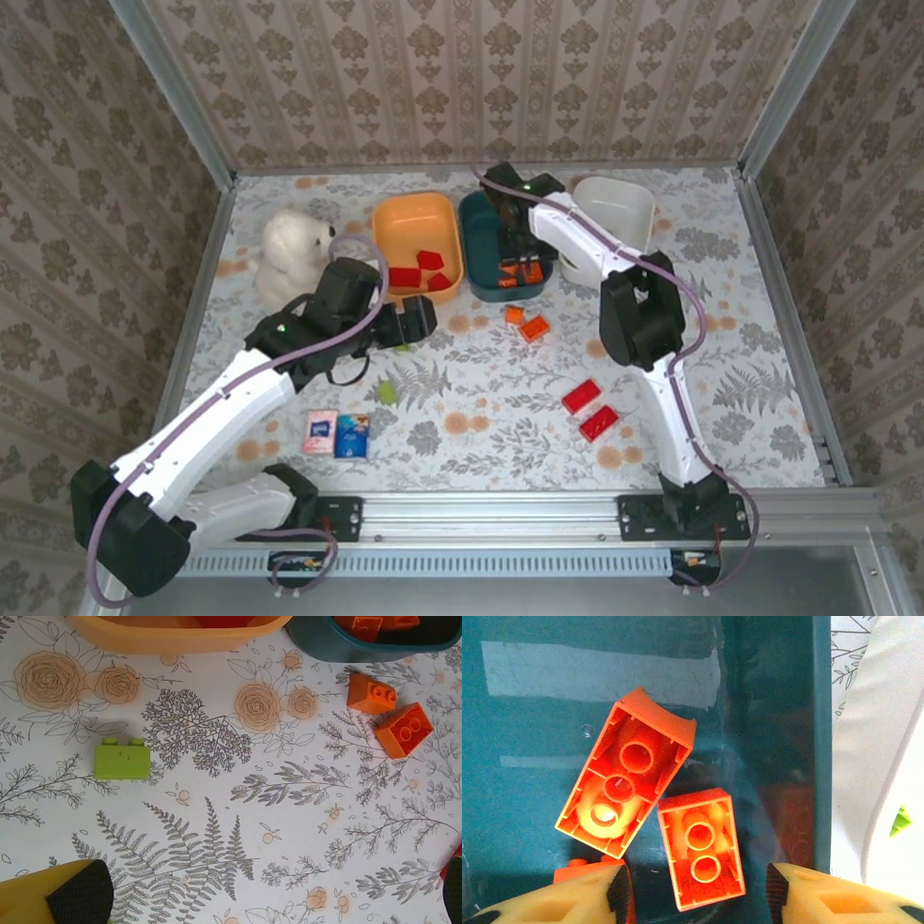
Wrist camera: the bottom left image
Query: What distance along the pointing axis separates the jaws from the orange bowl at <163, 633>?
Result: 14.3 centimetres.
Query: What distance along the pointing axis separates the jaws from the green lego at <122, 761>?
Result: 12.3 centimetres.
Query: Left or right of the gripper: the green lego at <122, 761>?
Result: Left.
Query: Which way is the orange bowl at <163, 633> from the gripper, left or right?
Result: Left.
